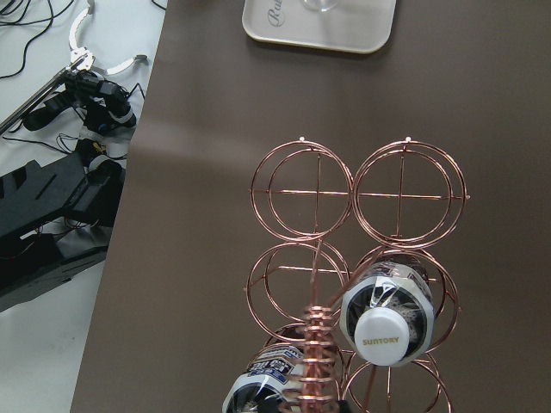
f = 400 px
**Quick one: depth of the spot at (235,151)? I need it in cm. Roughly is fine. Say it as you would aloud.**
sixty-one centimetres

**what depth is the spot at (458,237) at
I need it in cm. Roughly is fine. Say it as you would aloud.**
fifty-six centimetres

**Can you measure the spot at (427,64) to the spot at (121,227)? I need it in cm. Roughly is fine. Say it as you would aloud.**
fifty-two centimetres

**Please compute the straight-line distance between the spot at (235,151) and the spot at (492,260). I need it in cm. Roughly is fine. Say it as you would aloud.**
forty centimetres

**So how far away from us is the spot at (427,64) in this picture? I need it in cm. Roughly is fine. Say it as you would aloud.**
fifty-seven centimetres

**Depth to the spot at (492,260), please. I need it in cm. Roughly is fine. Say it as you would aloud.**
fifty-five centimetres

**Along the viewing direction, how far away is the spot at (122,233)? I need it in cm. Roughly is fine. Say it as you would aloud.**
sixty-four centimetres

